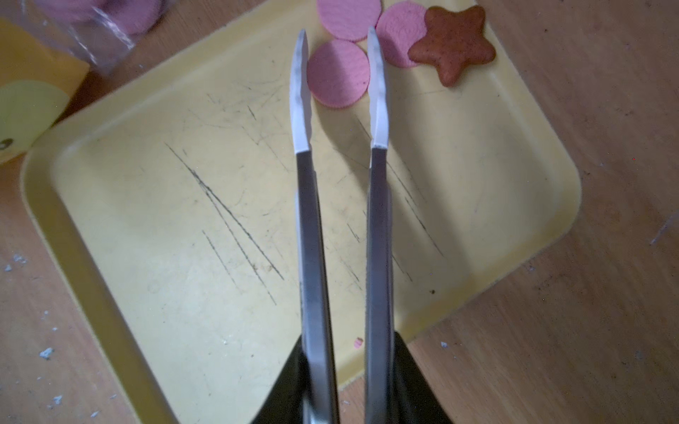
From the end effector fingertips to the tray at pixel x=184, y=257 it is 0.122 m.
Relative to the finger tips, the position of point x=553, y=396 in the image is lower.
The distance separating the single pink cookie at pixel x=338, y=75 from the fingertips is 0.151 m.
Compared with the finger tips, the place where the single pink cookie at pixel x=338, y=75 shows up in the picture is higher.
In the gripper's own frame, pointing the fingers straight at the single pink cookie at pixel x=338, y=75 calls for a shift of 0.005 m left and 0.092 m up.
